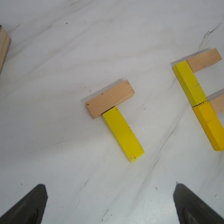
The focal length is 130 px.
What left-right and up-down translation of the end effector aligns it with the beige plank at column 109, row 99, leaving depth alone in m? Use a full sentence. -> Aligning the claw with the beige plank at column 109, row 99 in the gripper frame takes 0.002 m left and 0.007 m up.
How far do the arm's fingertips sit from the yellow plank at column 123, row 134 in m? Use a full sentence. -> Measured from the fingertips, the yellow plank at column 123, row 134 is 0.133 m away.
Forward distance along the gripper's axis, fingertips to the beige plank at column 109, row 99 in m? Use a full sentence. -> Measured along the approach axis, the fingertips are short of the beige plank at column 109, row 99 by 0.161 m.
